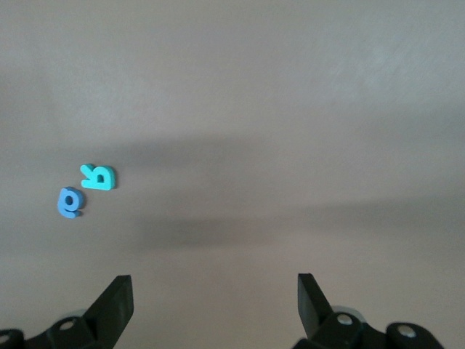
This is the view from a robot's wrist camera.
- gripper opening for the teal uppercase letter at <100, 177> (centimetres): 3.3
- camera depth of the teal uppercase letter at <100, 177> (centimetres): 30.1
